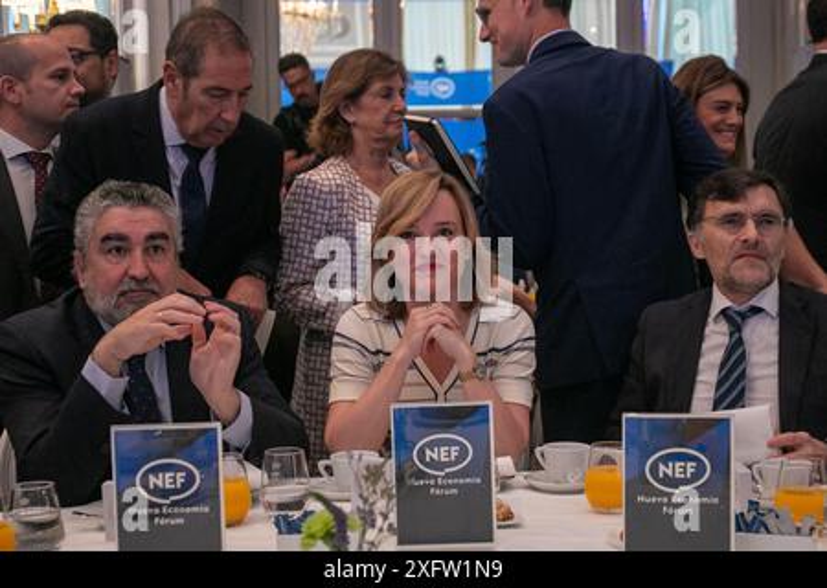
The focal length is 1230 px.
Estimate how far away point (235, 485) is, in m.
2.172
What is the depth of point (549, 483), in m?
2.389
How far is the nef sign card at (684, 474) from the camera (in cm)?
186.9
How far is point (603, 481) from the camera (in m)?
2.203
